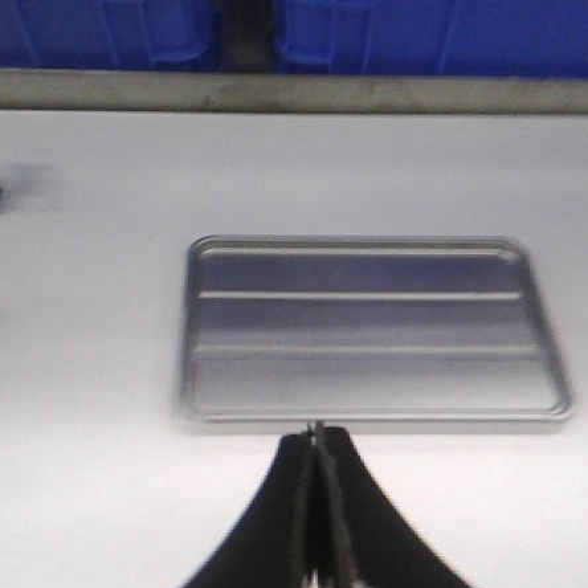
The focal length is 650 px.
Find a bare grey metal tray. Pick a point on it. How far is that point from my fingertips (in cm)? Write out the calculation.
Where the fingertips would meet: at (319, 481), depth ≈ 11.7 cm
Bare grey metal tray: at (343, 330), depth ≈ 42.0 cm
Forward = object depth - fingertip depth = 42.0 - 11.7 = 30.3 cm
Right of the fingertips ≈ 2.3 cm
Down from the fingertips ≈ -1.4 cm
Straight-line distance = sqrt(forward^2 + right^2 + down^2) = sqrt(30.3^2 + 2.3^2 + (-1.4)^2) = 30.4 cm
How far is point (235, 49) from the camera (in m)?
0.557
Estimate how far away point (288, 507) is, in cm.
8.6
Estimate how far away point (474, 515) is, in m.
0.350
